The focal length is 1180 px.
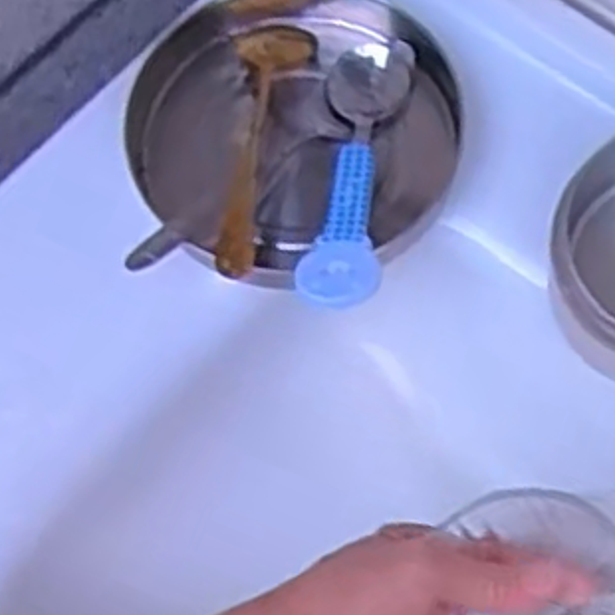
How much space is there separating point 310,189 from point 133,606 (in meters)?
0.221

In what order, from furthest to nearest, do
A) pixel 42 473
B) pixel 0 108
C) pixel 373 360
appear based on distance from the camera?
pixel 0 108 > pixel 373 360 > pixel 42 473

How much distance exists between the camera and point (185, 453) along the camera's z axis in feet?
1.842

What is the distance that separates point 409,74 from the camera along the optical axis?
0.587 meters

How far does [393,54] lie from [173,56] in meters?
0.109

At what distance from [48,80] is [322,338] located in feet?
1.030

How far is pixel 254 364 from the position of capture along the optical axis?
56.8 cm

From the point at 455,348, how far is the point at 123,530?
187 mm

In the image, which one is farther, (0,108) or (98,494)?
(0,108)

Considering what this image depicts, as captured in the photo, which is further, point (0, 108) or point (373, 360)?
point (0, 108)

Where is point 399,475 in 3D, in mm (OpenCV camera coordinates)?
(48, 87, 604)

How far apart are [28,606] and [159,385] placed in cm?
11.3

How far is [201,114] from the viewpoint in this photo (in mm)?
607

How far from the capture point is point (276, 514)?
588 millimetres

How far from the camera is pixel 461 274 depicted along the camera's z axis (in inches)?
23.25

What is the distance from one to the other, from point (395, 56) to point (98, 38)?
287 millimetres

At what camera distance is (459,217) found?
58.2 cm

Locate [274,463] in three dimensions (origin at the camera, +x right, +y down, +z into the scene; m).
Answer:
(-0.016, 0.077, 0.583)

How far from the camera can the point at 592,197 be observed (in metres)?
0.521

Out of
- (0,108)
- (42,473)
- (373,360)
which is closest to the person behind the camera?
(42,473)

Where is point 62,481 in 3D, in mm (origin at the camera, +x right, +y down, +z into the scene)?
(-109, 78, 537)

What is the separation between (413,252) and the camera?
58.3cm
